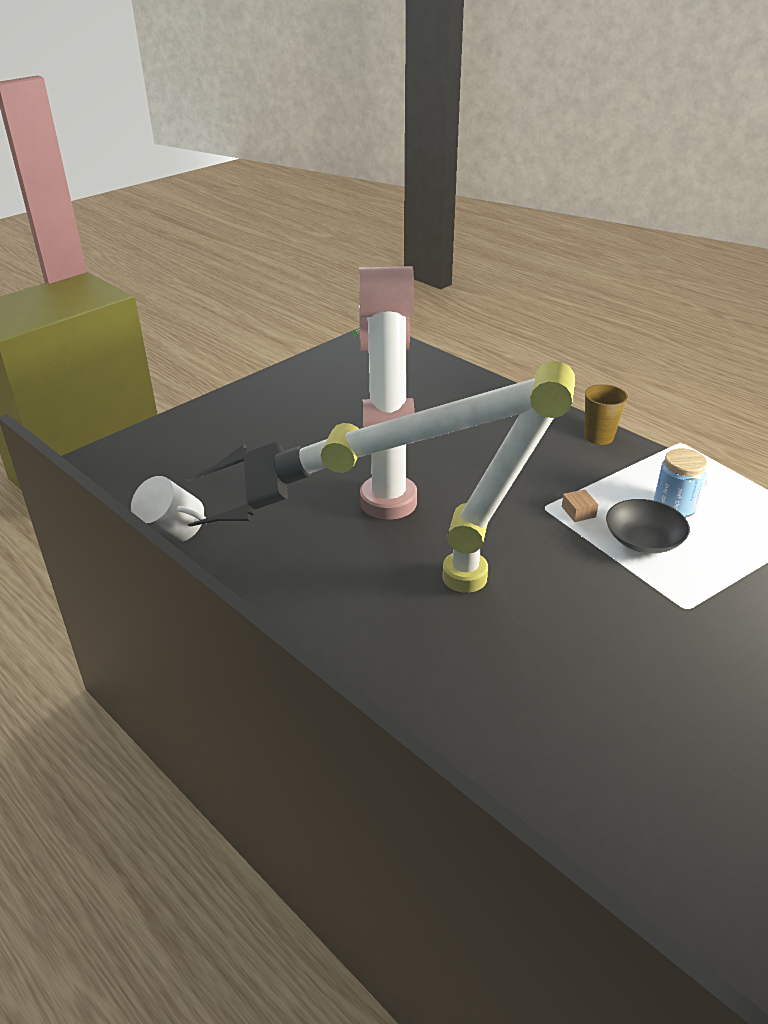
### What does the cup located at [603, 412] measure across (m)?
0.07 metres.

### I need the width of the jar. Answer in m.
0.08 metres.

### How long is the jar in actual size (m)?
0.11 metres.

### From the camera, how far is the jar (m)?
1.55 metres.

